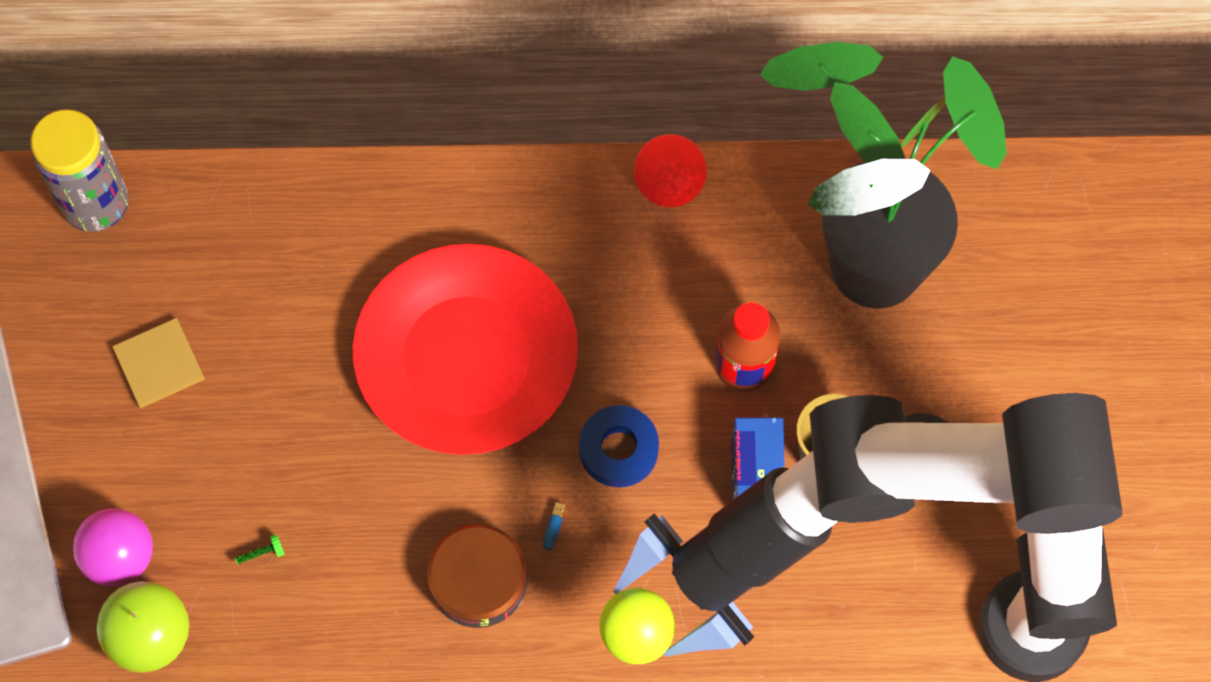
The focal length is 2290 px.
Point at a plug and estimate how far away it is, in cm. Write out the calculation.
Position in the image: (554, 527)
Endpoints: (547, 549), (560, 503)
Apparent size = sqrt((560 - 547)**2 + (549 - 503)**2) = 48 px
Actual size ~ 4.2 cm
Distance = focal length * actual size / apparent size = 2290 * 4.2 / 48 = 200.4 cm
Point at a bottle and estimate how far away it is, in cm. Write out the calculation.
Position in the image: (746, 347)
Endpoints: (717, 342), (777, 351)
Apparent size = sqrt((777 - 717)**2 + (351 - 342)**2) = 61 px
Actual size ~ 5.2 cm
Distance = focal length * actual size / apparent size = 2290 * 5.2 / 61 = 195.2 cm
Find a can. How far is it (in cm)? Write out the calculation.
Position in the image: (477, 575)
Endpoints: (477, 524), (477, 627)
Apparent size = 627 - 524 = 103 px
Actual size ~ 8.8 cm
Distance = focal length * actual size / apparent size = 2290 * 8.8 / 103 = 195.7 cm
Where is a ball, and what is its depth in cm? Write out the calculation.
Position in the image: (112, 547)
Endpoints: (73, 546), (151, 546)
Apparent size = 151 - 73 = 78 px
Actual size ~ 6.5 cm
Distance = focal length * actual size / apparent size = 2290 * 6.5 / 78 = 190.8 cm
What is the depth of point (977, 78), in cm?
190.5
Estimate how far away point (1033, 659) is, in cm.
193.5
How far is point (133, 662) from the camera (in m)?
1.915
